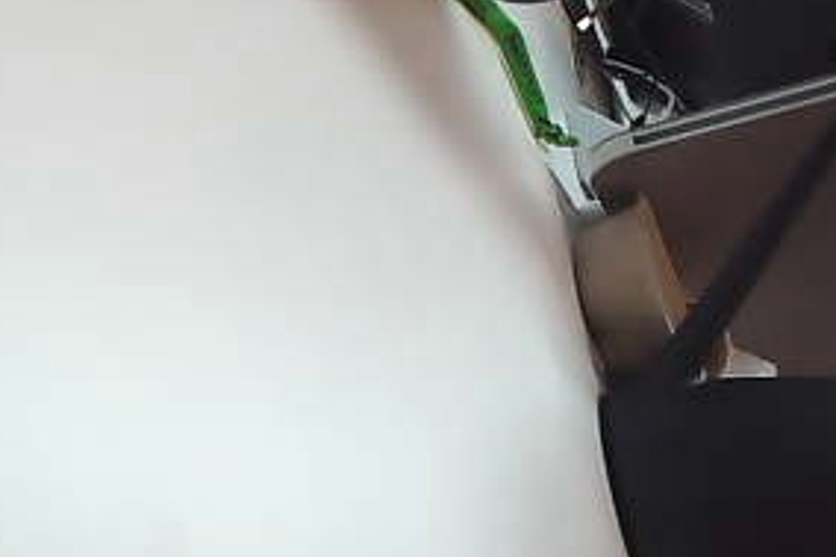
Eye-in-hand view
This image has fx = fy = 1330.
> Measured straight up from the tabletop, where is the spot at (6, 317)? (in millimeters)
0
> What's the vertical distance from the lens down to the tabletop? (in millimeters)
129
